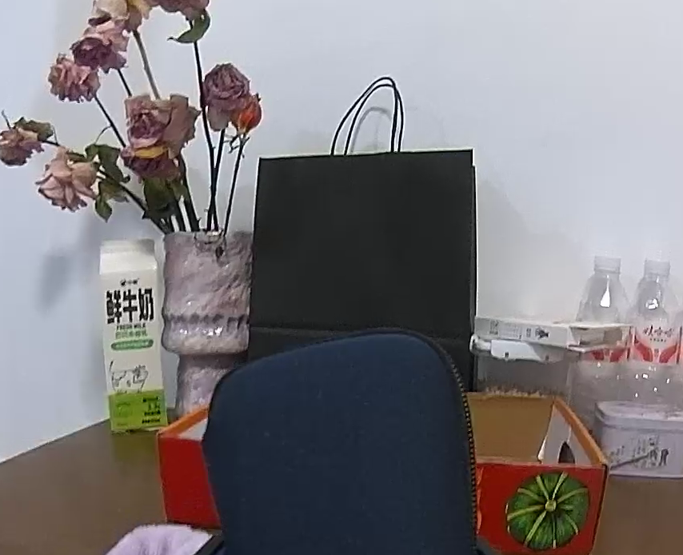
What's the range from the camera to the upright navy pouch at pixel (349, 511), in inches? The upright navy pouch at pixel (349, 511) sits about 4.6 inches away.
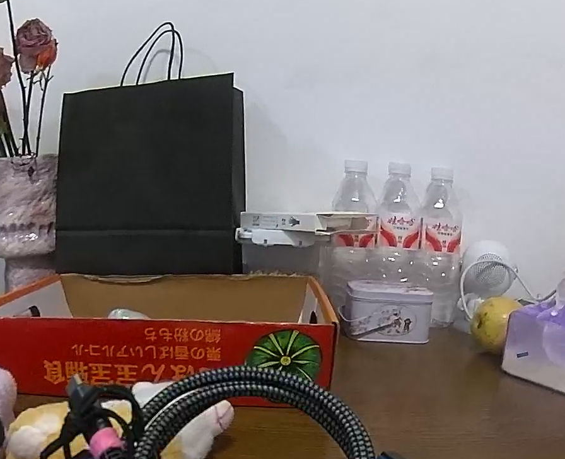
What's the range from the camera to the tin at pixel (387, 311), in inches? The tin at pixel (387, 311) sits about 21.6 inches away.
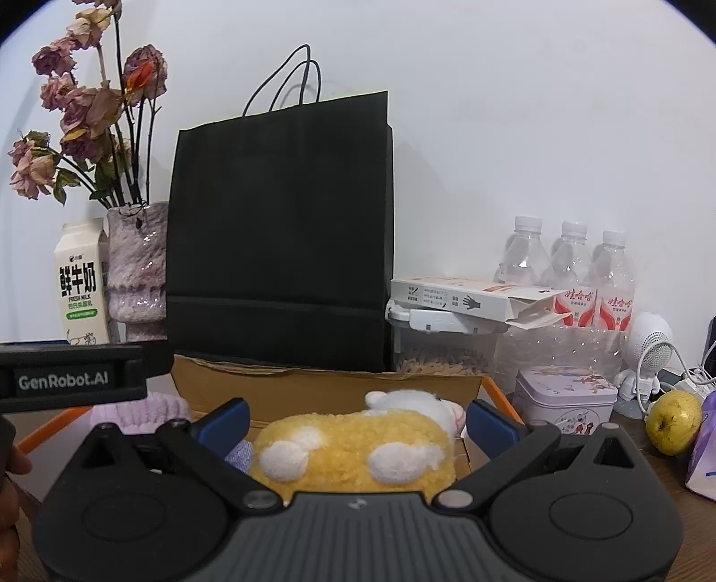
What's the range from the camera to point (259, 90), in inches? Point (259, 90) sits about 14.6 inches away.
